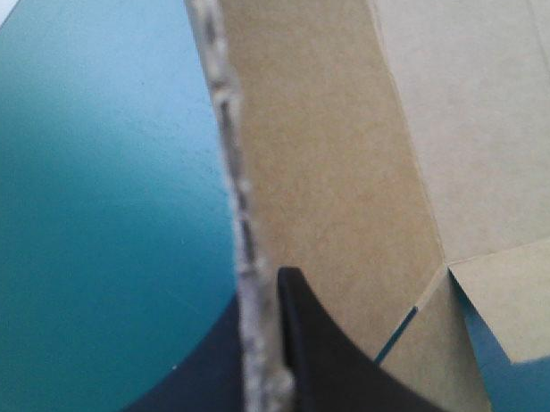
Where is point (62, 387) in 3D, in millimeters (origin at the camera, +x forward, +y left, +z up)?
(379, 177, -152)

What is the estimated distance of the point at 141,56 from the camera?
15.88 inches

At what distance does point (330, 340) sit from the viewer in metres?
0.08

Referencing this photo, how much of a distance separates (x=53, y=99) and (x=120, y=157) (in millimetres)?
96

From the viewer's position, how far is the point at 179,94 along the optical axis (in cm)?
39.0

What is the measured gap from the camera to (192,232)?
370 mm

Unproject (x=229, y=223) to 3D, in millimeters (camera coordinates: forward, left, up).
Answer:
(364, 37, -14)

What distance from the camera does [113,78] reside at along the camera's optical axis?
0.41 m

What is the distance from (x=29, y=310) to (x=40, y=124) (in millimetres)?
171

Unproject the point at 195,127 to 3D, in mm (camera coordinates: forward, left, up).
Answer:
(382, 69, 68)

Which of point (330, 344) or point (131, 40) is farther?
point (131, 40)

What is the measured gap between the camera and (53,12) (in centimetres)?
43.3

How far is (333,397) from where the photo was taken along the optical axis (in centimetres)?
6.4

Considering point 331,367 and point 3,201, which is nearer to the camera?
point 331,367

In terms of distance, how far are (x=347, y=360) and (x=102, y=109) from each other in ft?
1.27

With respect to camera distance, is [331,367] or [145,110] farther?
[145,110]

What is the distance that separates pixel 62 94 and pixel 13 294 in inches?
7.41

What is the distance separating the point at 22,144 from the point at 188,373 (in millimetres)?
422

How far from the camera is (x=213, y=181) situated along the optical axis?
0.37m

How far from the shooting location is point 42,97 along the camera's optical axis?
16.56 inches

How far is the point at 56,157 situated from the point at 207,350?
386 mm
